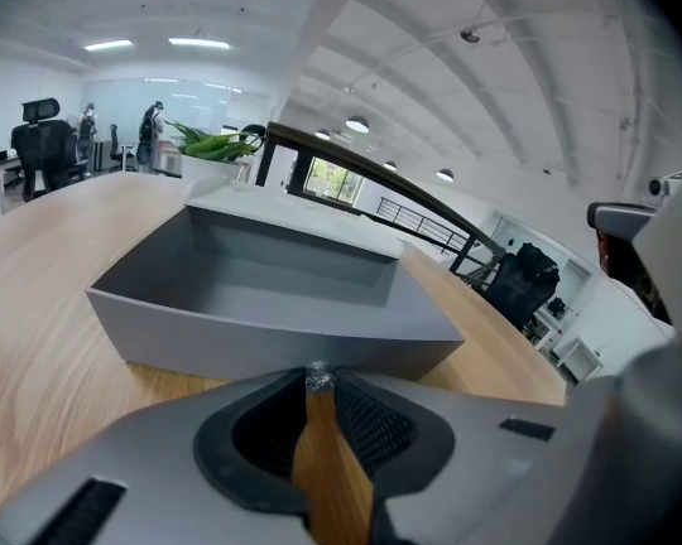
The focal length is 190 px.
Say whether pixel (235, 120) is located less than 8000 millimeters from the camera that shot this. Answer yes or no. Yes
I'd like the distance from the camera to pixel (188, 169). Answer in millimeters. 222
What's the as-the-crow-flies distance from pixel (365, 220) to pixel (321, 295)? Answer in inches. 6.9
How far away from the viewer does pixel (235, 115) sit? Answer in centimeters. 351.4
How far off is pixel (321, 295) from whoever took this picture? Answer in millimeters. 197
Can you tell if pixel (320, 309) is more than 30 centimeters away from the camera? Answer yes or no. No
